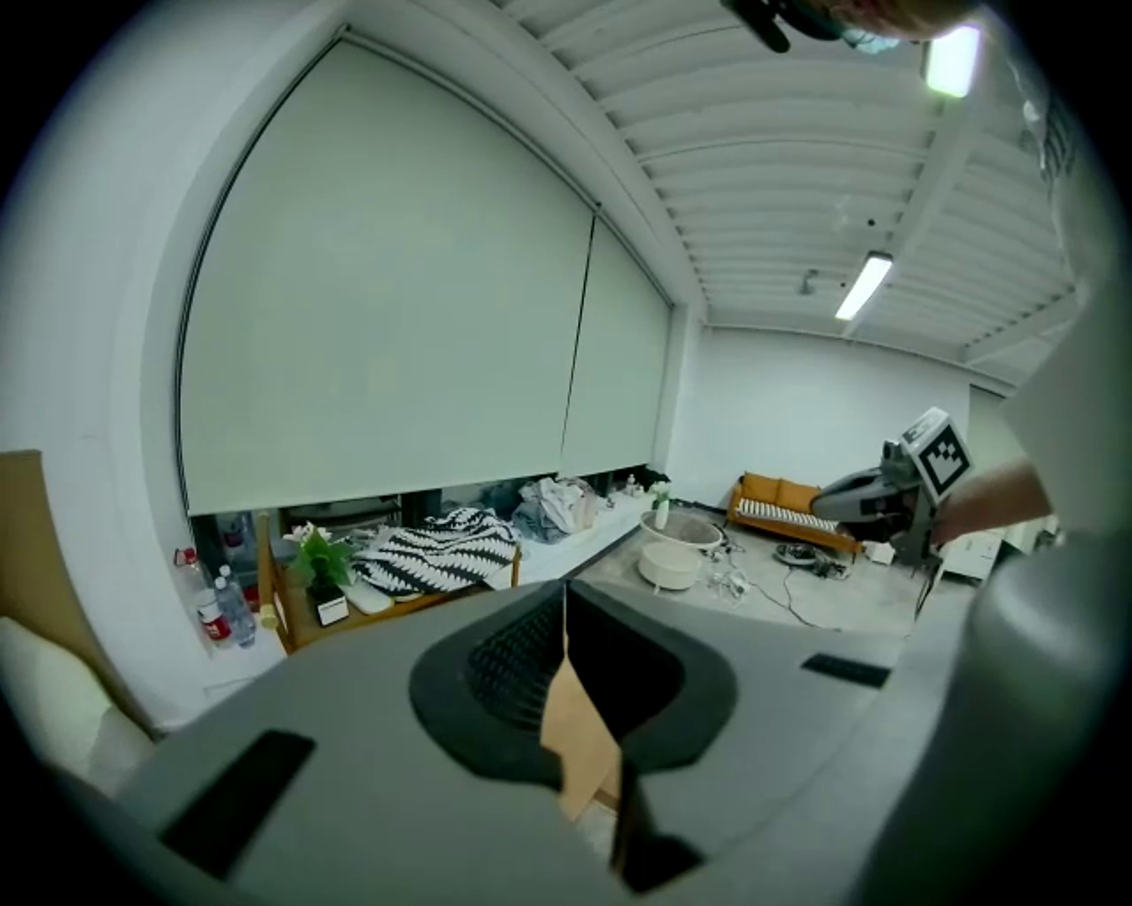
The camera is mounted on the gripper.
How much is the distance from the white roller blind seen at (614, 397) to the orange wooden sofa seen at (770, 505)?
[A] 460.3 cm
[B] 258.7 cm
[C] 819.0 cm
[B]
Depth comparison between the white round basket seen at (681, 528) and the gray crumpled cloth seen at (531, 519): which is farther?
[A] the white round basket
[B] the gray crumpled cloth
[A]
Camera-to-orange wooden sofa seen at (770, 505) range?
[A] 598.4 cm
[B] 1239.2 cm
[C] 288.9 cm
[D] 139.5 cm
[C]
